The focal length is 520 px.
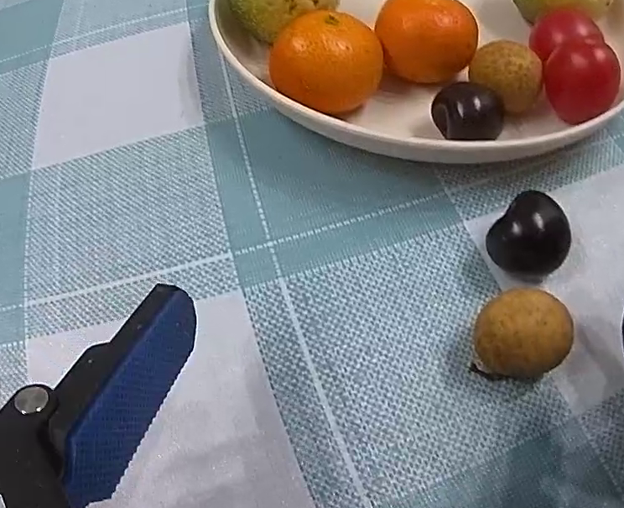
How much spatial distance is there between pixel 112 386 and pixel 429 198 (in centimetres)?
14.1

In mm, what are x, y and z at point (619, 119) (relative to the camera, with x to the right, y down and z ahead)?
(144, -59, 205)

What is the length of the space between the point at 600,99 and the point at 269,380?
0.165m

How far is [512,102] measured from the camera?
0.192 metres

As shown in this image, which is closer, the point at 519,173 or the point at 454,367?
the point at 454,367

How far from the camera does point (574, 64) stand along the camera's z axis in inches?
6.99

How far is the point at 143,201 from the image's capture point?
0.201m

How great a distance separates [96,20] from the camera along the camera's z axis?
27.2 centimetres

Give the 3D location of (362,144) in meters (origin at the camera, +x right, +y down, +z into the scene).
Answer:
(0.018, -0.039, 0.182)

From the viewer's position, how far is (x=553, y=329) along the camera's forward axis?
5.28 inches

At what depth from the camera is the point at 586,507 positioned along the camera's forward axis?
0.127 m

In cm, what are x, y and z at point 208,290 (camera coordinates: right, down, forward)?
(-3.6, 1.3, 17.9)

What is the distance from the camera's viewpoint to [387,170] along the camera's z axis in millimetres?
201

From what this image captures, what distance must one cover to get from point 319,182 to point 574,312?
0.351ft

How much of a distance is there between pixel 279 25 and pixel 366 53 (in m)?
0.047

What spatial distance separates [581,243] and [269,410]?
12.6 centimetres

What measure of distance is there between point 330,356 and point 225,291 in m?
0.043

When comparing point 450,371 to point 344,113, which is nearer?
point 450,371

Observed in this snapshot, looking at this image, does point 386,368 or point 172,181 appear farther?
point 172,181

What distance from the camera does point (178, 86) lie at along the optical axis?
23.5 centimetres

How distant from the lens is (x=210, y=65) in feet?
0.796
